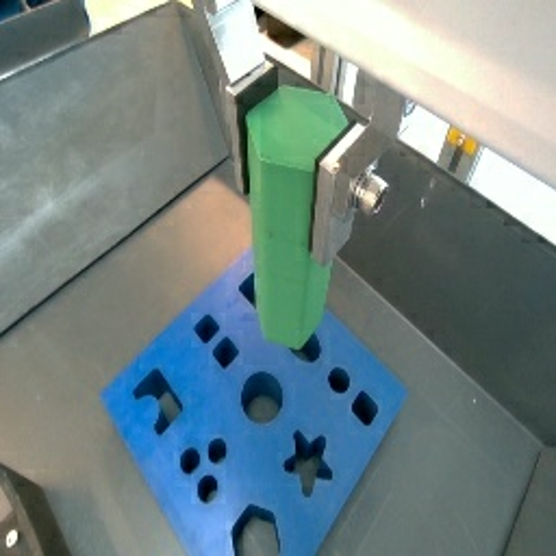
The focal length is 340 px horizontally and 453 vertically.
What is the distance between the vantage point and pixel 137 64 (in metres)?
0.511

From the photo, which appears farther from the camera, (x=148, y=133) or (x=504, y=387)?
(x=148, y=133)

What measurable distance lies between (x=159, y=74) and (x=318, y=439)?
1.527 ft

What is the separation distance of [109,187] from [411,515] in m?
0.500

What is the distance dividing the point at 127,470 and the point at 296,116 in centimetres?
35.1

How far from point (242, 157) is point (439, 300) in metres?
0.344

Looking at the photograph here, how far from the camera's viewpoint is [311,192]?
4.79 inches

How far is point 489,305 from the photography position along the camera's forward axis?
361mm

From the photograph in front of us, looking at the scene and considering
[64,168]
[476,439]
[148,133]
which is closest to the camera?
[476,439]

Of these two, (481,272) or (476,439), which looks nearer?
(481,272)

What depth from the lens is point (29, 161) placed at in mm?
448

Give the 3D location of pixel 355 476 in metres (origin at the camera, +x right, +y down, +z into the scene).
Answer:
(0.078, 0.140, 0.315)

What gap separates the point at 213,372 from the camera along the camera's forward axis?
0.362 meters

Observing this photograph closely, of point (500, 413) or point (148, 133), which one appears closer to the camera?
point (500, 413)

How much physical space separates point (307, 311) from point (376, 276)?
1.056 feet

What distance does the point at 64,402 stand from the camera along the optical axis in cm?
39.6

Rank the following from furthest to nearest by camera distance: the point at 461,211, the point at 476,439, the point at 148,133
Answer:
1. the point at 148,133
2. the point at 476,439
3. the point at 461,211

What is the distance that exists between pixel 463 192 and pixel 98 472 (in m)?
0.438

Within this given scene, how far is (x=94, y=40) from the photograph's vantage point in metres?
0.479

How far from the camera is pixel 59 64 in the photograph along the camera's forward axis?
46.0cm

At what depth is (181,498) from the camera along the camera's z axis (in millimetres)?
305

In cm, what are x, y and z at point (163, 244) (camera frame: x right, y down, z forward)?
(-16.2, -3.8, 50.8)

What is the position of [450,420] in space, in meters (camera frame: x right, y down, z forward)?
(0.207, 0.124, 0.389)
